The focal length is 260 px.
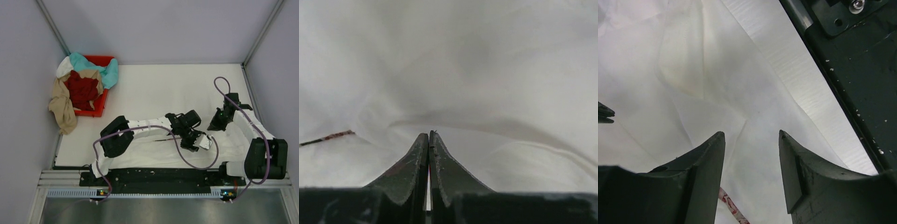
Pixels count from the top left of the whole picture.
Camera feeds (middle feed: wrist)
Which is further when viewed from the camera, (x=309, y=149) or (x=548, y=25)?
(x=309, y=149)

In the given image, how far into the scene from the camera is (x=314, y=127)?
0.994ft

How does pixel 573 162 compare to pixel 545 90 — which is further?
pixel 573 162

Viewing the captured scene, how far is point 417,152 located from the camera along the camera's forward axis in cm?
10.9

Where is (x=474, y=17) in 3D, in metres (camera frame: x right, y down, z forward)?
(0.016, -0.058, 0.160)

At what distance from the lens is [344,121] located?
10.83 inches

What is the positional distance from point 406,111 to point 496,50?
102mm

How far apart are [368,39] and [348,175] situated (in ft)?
0.748

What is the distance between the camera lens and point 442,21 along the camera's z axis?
0.550 feet

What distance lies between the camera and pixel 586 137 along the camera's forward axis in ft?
0.630

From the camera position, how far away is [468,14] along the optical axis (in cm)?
16.0

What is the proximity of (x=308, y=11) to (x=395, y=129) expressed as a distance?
0.413 feet

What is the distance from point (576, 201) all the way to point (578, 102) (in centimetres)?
15.8

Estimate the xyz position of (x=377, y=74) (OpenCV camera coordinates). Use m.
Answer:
(-0.059, -0.032, 0.216)

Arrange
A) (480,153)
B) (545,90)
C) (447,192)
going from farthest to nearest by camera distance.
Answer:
(480,153), (545,90), (447,192)

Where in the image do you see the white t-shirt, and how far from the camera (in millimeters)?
[490, 39], 166 millimeters

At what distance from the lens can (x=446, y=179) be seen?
8.3 cm

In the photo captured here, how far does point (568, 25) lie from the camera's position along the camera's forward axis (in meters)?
0.146

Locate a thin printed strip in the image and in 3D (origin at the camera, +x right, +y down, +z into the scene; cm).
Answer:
(328, 138), at (-14.4, 3.2, 31.1)
